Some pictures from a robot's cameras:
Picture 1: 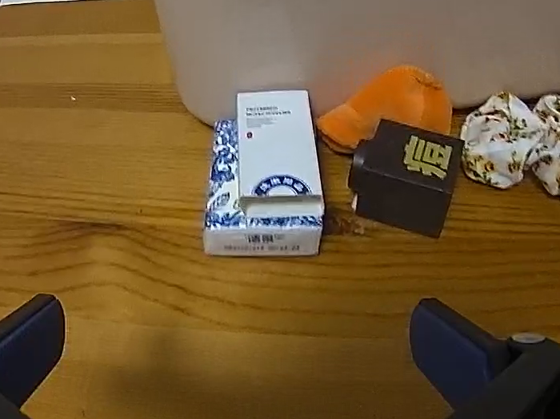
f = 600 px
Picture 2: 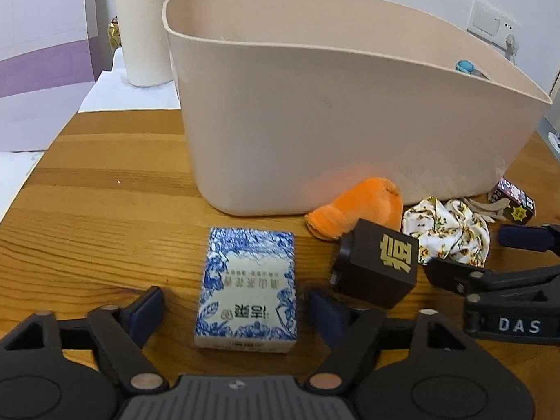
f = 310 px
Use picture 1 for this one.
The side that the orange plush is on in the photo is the right.
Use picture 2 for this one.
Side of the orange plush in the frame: right.
